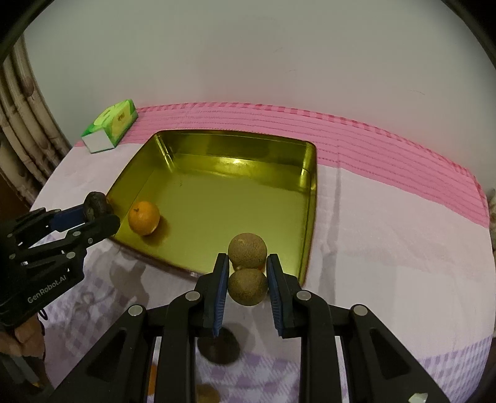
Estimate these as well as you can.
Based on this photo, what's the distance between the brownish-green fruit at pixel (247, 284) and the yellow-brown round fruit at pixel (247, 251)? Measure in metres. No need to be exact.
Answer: It comes to 0.02 metres.
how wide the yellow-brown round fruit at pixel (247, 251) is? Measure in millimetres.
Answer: 24 millimetres, roughly.
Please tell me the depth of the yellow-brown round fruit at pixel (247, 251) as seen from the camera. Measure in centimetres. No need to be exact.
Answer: 11 centimetres.
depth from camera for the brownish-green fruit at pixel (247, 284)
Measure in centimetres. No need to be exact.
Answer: The depth is 10 centimetres.
